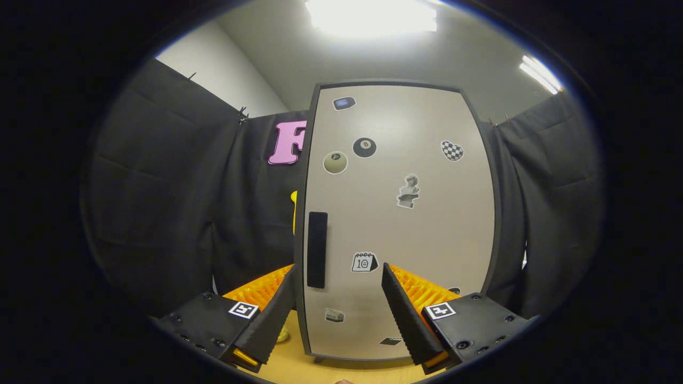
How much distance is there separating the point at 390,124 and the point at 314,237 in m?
0.276

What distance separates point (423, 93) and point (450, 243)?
0.367 metres

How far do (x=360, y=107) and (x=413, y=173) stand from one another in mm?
194

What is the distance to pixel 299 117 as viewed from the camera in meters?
1.009

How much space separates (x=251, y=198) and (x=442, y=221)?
0.964 metres

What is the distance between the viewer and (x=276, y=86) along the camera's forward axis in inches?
68.01

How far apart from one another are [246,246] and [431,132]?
3.341 feet

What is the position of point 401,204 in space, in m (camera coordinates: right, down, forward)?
(0.096, 0.015, 0.267)

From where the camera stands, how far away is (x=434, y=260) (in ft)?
0.784

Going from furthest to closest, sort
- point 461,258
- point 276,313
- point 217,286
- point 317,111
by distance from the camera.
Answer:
point 217,286 > point 317,111 > point 461,258 > point 276,313

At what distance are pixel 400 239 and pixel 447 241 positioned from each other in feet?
0.283

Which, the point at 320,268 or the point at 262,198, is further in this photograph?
the point at 262,198

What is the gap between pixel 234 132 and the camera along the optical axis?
1124 millimetres

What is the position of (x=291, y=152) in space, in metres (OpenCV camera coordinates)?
(-0.291, -0.276, 0.906)

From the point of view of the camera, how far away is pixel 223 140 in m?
1.050

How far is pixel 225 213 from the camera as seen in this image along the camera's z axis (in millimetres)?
875

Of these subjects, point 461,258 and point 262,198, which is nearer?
point 461,258

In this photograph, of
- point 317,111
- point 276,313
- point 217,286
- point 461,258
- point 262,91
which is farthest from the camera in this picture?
point 262,91

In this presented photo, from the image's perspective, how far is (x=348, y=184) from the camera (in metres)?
0.289

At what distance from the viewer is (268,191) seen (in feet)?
2.991

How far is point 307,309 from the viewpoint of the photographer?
263 millimetres

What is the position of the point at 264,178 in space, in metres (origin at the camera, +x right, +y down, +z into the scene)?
(-0.462, -0.114, 0.936)
